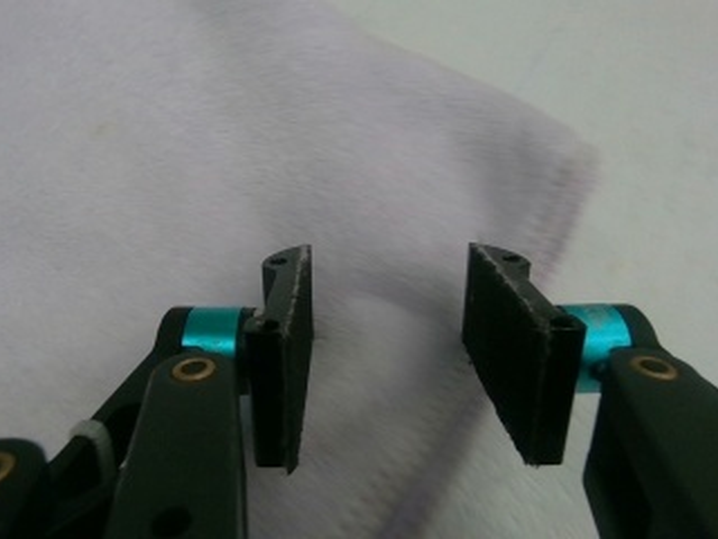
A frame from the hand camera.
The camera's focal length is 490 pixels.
- What's farther from the viewpoint: pixel x=413, y=99 or pixel x=308, y=414? Reply in plain English.
- Pixel x=413, y=99, by depth.
- Depth reading at pixel x=124, y=201? No need to be exact. Reply in plain English.
- Close to 0.15 metres.
- Find the depth of pixel x=295, y=295. No need to be exact. Reply in plain English.
- Approximately 0.08 metres.
- Determine whether pixel x=330, y=378 or pixel x=689, y=144 is closer to the camera. Reply in plain English.
- Pixel x=330, y=378 is closer.
